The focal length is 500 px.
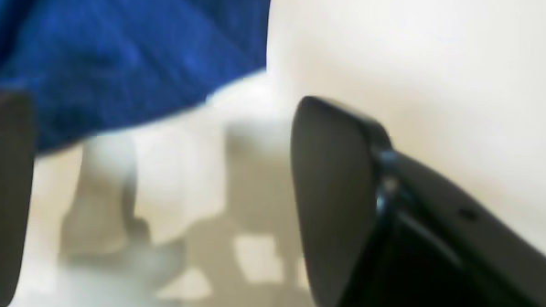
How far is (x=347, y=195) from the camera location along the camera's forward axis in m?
0.093

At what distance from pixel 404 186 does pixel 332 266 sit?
0.022m

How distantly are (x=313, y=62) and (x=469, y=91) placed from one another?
0.051 meters

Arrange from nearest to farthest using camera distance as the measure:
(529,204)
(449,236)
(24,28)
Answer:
1. (449,236)
2. (24,28)
3. (529,204)

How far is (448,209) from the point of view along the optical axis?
80 millimetres

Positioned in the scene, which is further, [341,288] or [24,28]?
[24,28]

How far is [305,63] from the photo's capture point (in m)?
0.166

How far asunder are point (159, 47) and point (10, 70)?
0.160 feet

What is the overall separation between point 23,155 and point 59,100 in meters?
0.062

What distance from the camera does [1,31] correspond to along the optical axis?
0.452 feet

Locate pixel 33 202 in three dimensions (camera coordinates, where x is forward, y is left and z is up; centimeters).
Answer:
(16.4, 8.4, -1.7)

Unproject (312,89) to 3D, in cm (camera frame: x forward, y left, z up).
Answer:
(16.9, -1.1, 2.1)

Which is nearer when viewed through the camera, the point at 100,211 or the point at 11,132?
the point at 11,132

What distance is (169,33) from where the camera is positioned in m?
0.154

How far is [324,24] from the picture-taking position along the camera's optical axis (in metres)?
0.164

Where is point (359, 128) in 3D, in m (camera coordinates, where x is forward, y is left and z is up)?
(0.091, -0.014, 0.004)

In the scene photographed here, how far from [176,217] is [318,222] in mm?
83

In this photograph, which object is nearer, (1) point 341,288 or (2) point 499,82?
(1) point 341,288

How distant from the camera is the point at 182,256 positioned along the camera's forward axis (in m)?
0.179

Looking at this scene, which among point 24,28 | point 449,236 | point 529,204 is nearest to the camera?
point 449,236

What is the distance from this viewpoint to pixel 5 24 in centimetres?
13.7

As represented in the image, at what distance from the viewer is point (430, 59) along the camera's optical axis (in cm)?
17.2
